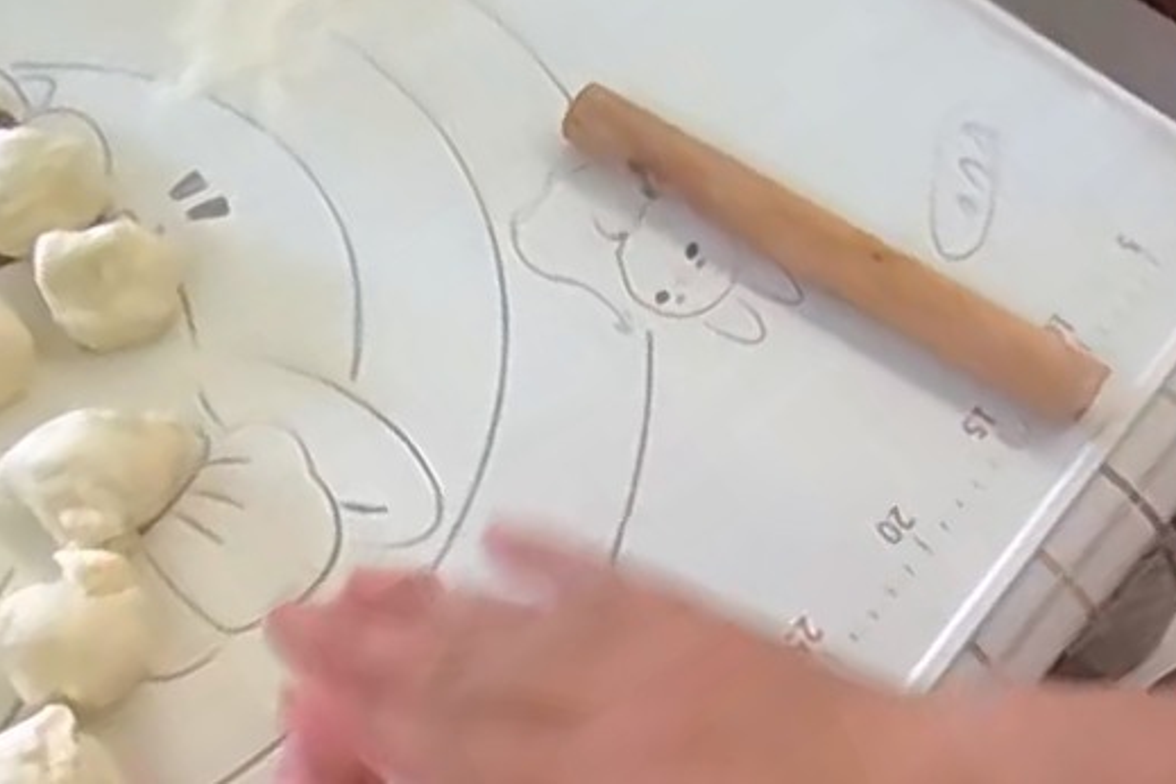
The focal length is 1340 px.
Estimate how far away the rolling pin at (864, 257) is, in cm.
47.8
